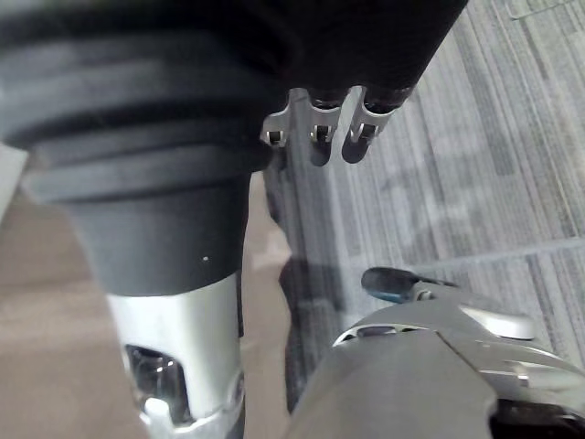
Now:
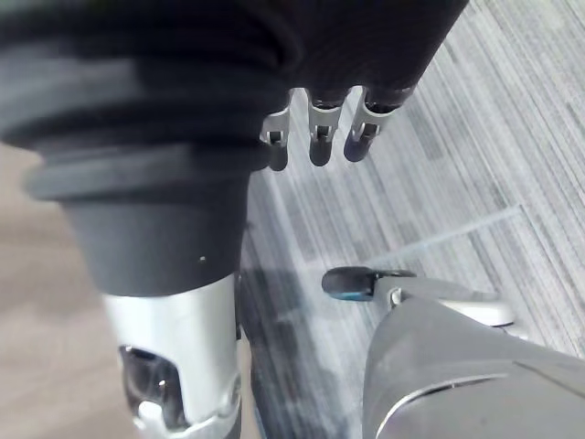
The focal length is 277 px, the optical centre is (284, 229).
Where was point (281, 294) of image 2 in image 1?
[321, 282]
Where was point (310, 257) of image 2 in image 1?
[354, 252]
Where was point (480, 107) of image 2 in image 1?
[564, 128]
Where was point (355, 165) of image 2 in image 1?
[417, 170]
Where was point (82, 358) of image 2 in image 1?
hidden
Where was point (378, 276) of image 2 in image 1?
[419, 282]
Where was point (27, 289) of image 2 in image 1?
hidden
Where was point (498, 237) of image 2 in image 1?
[559, 266]
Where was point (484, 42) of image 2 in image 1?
[579, 62]
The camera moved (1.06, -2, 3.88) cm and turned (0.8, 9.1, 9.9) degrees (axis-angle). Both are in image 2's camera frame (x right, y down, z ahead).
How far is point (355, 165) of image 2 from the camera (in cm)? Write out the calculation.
In image 1: (417, 170)
Lens distortion: small
Without the rotation = (417, 170) rotated by (-0.8, -9.1, -9.9) degrees = (355, 160)
Disparity in y = 160 − 165 = -5 px, too small to triangulate
Depth by eye ≈ 60.2 cm
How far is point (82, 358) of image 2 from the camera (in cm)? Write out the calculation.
In image 1: hidden, so can't triangulate
Depth by eye ≈ 19.1 cm
